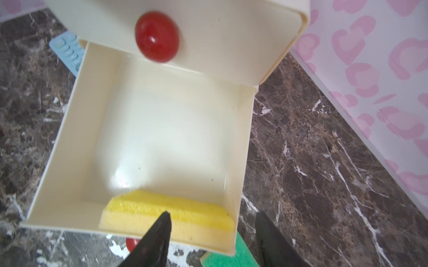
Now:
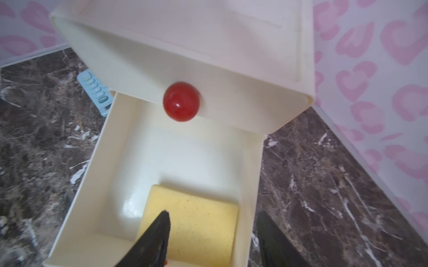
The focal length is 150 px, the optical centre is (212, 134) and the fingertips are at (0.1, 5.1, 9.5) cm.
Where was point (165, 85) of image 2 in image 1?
[135, 19]
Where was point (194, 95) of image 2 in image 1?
[171, 28]
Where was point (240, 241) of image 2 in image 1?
[230, 202]
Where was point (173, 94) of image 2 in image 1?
[145, 25]
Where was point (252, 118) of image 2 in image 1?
[241, 58]
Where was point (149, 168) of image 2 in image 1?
[135, 136]
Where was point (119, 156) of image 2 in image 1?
[101, 122]
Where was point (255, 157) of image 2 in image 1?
[246, 113]
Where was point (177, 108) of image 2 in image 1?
[152, 44]
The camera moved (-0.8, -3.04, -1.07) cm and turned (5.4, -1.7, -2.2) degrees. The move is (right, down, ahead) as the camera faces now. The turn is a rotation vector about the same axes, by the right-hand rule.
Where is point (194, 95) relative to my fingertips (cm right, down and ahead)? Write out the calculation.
Same point in image 1: (171, 28)
Lens distortion: small
Corrected for the turn = (171, 28) rotated by (-5.4, 1.7, 2.2) degrees = (182, 47)
Disparity in y = 47 − 95 = -48 px
Pixels from centre = 47 − 134 = -87 px
Depth = (focal length × move down − pixels from centre × move ahead) ÷ disparity = (150 × (-3.04) − (-87) × (-1.07)) ÷ (-48) = (-456 − 93.09) ÷ (-48) = -549.09 ÷ (-48) = 11.4 cm
Right of the camera ≈ -1.4 cm
Down from the camera ≈ -2.7 cm
From the fingertips = (right, down, depth) − fingertips = (-1.4, -2.7, 11.4) − (0.1, 5.1, 9.5) = (-1.5, -7.8, 1.9) cm
Between the fingers? no
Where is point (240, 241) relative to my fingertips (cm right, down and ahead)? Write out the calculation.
Same point in image 1: (230, 202)
Lens distortion: small, but non-square pixels can throw off triangulation
Depth ≈ 17.3 cm
Right of the camera ≈ 3.3 cm
Down from the camera ≈ 11.6 cm
From the fingertips = (right, down, depth) − fingertips = (3.3, 11.6, 17.3) − (0.1, 5.1, 9.5) = (3.2, 6.5, 7.8) cm
Between the fingers? no
